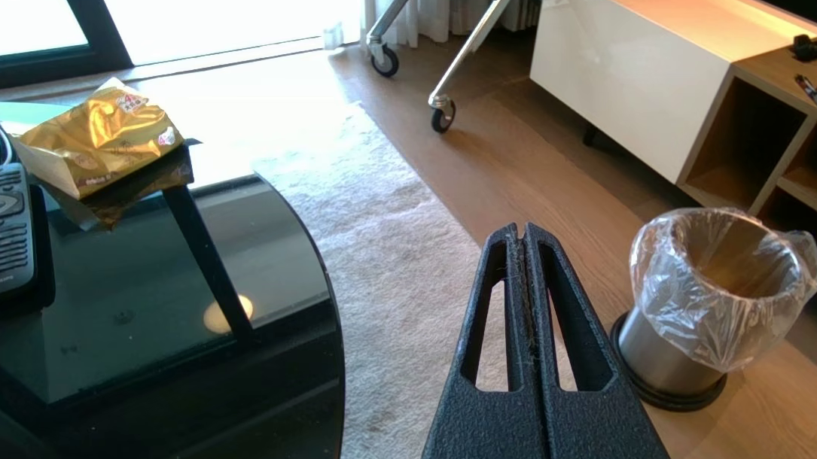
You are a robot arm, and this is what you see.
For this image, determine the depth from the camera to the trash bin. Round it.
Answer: 33 inches
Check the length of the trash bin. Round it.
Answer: 14 inches
